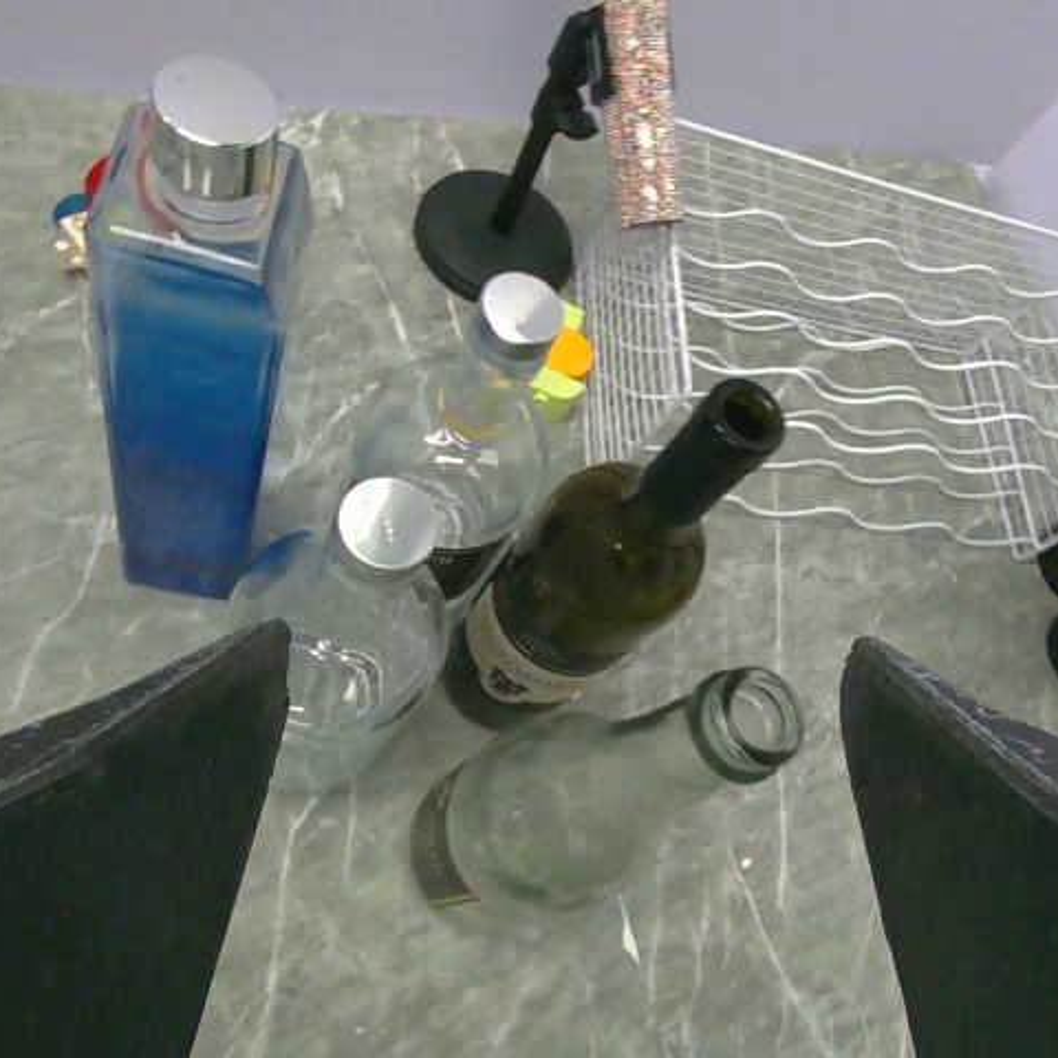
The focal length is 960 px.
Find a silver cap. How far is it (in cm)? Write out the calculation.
Location: (217, 109)
Edges: (214, 58), (214, 201)
Apparent size = 201 - 58 = 143 px
Real size ≈ 3.8 cm
Distance = focal length × real size / apparent size = 960 × 3.8 / 143 = 25.5 cm
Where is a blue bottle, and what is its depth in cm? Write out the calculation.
Location: (197, 225)
Edges: (92, 306), (285, 341)
Apparent size = √((285 - 92)² + (341 - 306)²) = 196 px
Real size ≈ 6.0 cm
Distance = focal length × real size / apparent size = 960 × 6.0 / 196 = 29.4 cm
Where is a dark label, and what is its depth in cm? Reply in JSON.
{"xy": [437, 880], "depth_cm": 42.9}
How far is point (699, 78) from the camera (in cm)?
77.0
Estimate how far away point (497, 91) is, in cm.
71.4
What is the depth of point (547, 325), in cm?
36.4
